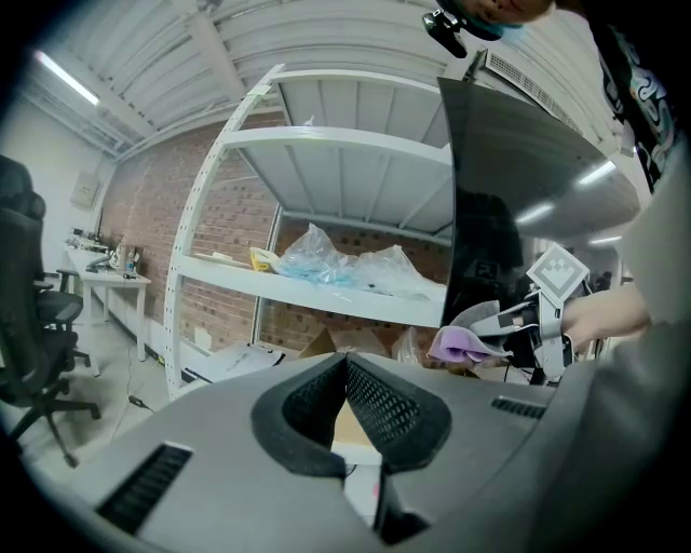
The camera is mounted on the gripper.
### In the actual world, the cloth at 463,345 is how far from pixel 279,161? Use centimetres. Round it.
It's about 75 cm.

### camera to the cloth at 463,345 distance pls
Use centimetres. Round it.
That's 19 cm.

### Is pixel 301,338 out past 60 cm from the camera? Write 1 for yes and 0 for no.
1

### For this image, determine the depth of pixel 472,273. Use centimetres. Round it.
Its depth is about 26 cm.

### Looking at this photo, what's the depth of pixel 252,207? Use centimetres. Round it.
106 cm or so.

### Please report the distance between the lens and pixel 232,318. Use centimetres. Round it.
100 cm or so.

### Could you estimate how far pixel 489,298 is from the camera? Use centimetres. Round it.
Maybe 25 cm.

### Can you measure pixel 232,318 to pixel 275,372? Use centimetres. Round it.
Approximately 123 cm.

